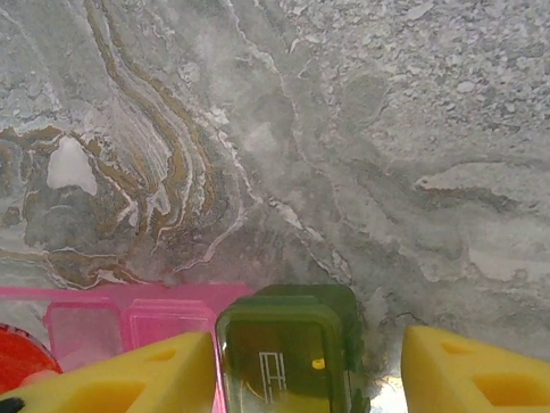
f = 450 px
(1) how much do we shift the wrist sideways to center the fingers on the pink container @ 86,327
Measure in m. Leave out the unit. Count right as positive.
Solution: -0.058
(2) From the tips of the fingers, how far forward along the approach axis is the pink container @ 86,327? Measure in m. Leave out the unit.
Solution: 0.020
